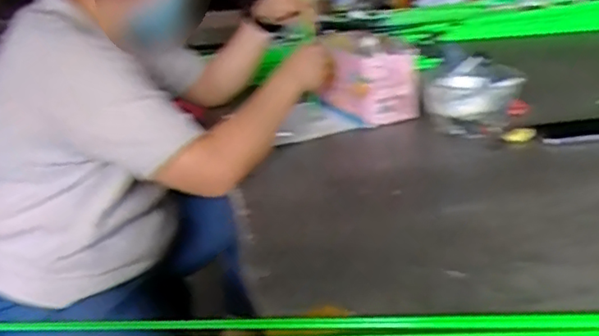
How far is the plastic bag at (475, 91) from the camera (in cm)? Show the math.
Opposite edges: (424, 78), (527, 78)
True size ≈ 17.3 cm
Apparent size = 527 − 424 = 103 px
Focal length ≈ 600 px
Depth = focal length × true size ÷ apparent size = 600 × 17.3 ÷ 103 = 100.8 cm
